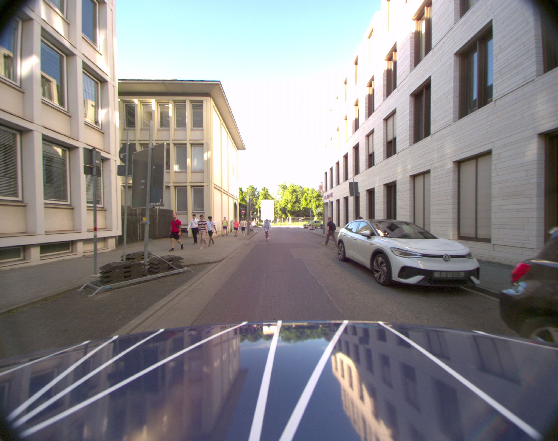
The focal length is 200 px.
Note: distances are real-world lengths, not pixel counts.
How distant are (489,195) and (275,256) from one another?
26.3 ft

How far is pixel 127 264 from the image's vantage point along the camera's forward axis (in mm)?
5970

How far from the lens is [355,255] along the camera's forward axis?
5896mm

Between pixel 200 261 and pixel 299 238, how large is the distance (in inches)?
410

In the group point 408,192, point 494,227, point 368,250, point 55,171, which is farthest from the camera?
point 408,192

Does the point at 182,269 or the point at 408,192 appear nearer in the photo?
the point at 182,269

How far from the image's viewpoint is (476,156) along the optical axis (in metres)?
6.58

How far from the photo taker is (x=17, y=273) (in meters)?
5.38

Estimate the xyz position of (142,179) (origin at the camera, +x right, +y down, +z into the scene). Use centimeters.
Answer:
(-358, -113, 509)

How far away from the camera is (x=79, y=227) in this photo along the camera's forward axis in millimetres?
6935

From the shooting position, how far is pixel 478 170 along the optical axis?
6.77 meters

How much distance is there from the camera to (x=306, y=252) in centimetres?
1014

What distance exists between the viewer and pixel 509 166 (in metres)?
5.66

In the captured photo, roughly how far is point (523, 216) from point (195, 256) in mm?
11278

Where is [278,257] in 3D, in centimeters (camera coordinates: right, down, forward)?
(-6, 158, 896)

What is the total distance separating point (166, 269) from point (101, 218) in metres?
5.18

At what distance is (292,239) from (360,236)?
36.0ft

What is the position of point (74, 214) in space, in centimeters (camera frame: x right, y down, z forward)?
(-724, -30, 689)

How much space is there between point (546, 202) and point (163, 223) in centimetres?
1745

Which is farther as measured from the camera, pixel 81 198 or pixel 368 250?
pixel 81 198

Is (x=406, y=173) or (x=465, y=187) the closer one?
(x=465, y=187)

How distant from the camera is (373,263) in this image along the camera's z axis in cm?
486

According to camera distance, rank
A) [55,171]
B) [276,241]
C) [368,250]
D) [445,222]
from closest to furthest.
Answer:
[368,250] < [55,171] < [445,222] < [276,241]
